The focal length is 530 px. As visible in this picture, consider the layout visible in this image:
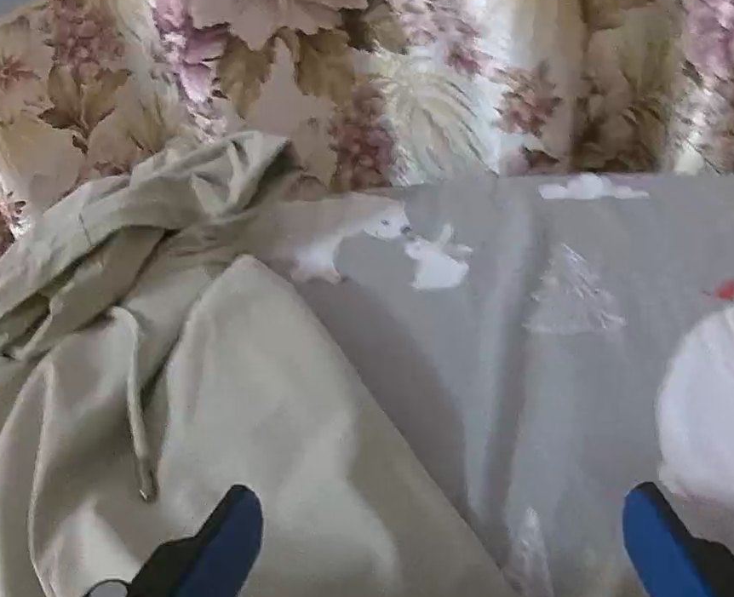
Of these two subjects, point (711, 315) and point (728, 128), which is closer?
point (711, 315)

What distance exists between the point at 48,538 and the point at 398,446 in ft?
0.526

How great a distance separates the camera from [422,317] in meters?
0.289

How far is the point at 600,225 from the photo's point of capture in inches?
12.60

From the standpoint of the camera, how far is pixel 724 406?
0.658 ft

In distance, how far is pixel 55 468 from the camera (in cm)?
19.9

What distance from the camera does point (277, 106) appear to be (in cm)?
43.9

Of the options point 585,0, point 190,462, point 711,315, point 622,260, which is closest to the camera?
point 190,462

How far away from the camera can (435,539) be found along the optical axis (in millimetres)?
177

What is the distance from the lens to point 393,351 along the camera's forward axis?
275mm

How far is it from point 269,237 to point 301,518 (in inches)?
9.94

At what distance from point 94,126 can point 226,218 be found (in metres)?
0.282

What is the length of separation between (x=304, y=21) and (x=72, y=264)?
27.6 cm

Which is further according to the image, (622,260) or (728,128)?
(728,128)

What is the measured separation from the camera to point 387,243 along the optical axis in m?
0.349

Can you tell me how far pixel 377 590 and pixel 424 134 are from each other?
0.394 m

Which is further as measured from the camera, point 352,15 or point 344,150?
point 344,150

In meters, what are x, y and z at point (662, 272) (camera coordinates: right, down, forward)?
(0.174, -0.019, 0.277)

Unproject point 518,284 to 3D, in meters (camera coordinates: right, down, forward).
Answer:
(0.087, -0.009, 0.292)

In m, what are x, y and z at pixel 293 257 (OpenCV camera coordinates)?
(-0.052, -0.029, 0.363)

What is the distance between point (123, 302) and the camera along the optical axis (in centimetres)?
29.8

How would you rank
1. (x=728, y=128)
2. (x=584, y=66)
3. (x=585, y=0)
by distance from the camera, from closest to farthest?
(x=728, y=128) < (x=585, y=0) < (x=584, y=66)

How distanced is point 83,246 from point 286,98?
0.231 meters
